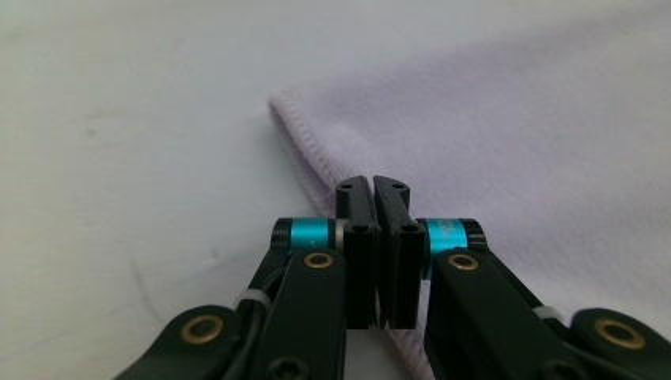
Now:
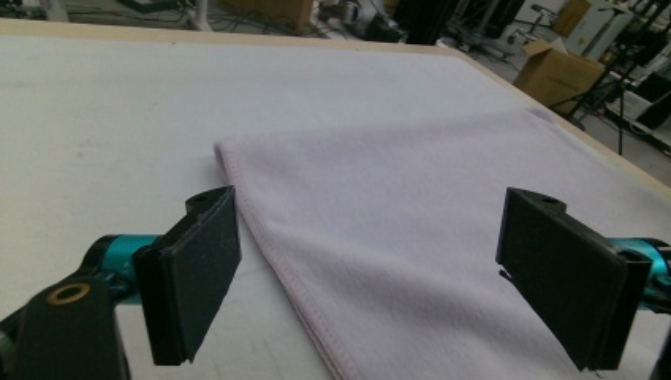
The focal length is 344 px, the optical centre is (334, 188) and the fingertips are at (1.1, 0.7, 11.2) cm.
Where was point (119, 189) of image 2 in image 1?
[146, 178]
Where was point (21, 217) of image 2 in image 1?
[23, 237]
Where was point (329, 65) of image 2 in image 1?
out of view
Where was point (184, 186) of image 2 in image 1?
[236, 164]
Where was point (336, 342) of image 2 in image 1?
out of view
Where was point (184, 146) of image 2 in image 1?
[229, 101]
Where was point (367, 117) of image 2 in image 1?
[482, 25]
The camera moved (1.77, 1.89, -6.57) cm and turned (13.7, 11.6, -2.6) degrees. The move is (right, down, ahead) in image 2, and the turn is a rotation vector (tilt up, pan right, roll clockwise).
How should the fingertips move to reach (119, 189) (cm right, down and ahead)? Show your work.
In image 1: (146, 178)
Lens distortion: small
Corrected for the turn = (146, 178) rotated by (-13.7, -11.6, 2.6) degrees = (36, 255)
Parallax in x = 36 − 119 = -83 px
Pixels from centre = 36 − 334 = -298 px
Depth = (focal length × move right − pixels from centre × move ahead) ÷ parallax = (344 × 1.77 − (-298) × (-6.57)) ÷ (-83) = (608.88 − 1957.86) ÷ (-83) = -1348.98 ÷ (-83) = 16.3 cm
Right of the camera = (x − centre x) × depth ÷ focal length = (119 − 334) × 16.3 ÷ 344 = -10.2 cm
Down from the camera = (y − centre y) × depth ÷ focal length = (189 − 188) × 16.3 ÷ 344 = 0.0 cm
Offset = (right, down, depth) − fingertips = (-10.2, 0.0, 16.3) − (1.1, 0.7, 11.2) = (-11.3, -0.7, 5.1) cm
Is that point where the fingertips would close? no
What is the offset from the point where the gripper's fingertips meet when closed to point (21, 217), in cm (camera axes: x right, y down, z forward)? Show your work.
In image 1: (23, 237)
Lens distortion: small
Corrected for the turn = (23, 237) rotated by (-13.7, -11.6, 2.6) degrees = (-172, 330)
Parallax in x = -172 − 21 = -193 px
Pixels from centre = -172 − 334 = -506 px
Depth = (focal length × move right − pixels from centre × move ahead) ÷ parallax = (344 × 1.77 − (-506) × (-6.57)) ÷ (-193) = (608.88 − 3324.42) ÷ (-193) = -2715.54 ÷ (-193) = 14.1 cm
Right of the camera ≈ -13.0 cm
Down from the camera ≈ 1.2 cm
Offset = (right, down, depth) − fingertips = (-13.0, 1.2, 14.1) − (1.1, 0.7, 11.2) = (-14.1, 0.5, 2.9) cm
Is that point where the fingertips would close? no
